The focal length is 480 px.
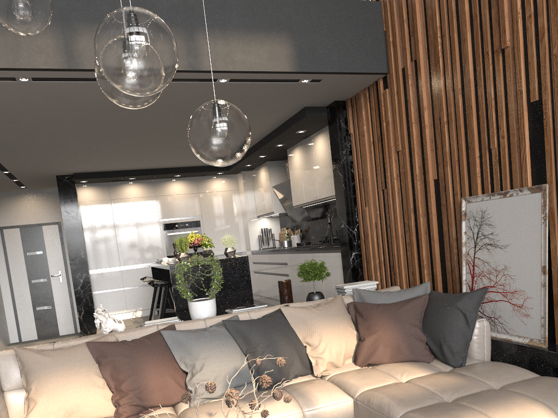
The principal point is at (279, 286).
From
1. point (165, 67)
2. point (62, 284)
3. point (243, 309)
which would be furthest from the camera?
point (62, 284)

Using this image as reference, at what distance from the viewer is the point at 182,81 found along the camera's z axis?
3864mm

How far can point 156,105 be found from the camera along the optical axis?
4396mm

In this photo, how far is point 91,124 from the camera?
4.78 m

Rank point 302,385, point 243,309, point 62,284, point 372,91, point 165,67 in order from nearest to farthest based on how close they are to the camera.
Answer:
point 165,67 → point 302,385 → point 243,309 → point 372,91 → point 62,284

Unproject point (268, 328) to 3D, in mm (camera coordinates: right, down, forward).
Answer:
(-70, 278, 3159)

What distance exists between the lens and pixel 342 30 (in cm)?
403

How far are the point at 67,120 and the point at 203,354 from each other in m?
2.97

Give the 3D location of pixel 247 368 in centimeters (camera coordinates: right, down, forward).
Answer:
(-20, 53, 306)

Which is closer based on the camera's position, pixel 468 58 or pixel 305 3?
pixel 468 58

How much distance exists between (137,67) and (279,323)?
7.01 feet

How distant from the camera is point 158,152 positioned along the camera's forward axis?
6.44 metres

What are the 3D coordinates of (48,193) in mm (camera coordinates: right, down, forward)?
(-4132, -1669, 8540)

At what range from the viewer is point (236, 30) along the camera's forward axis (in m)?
3.72

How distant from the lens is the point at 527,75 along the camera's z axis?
115 inches

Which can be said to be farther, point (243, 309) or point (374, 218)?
point (374, 218)

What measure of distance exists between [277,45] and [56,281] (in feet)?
21.4

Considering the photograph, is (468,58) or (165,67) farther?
(468,58)

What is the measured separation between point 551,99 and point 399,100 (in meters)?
1.50

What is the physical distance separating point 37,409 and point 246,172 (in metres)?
6.37

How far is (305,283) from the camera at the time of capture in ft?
20.8

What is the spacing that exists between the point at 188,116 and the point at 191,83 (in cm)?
101

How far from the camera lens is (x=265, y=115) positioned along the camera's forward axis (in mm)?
5158
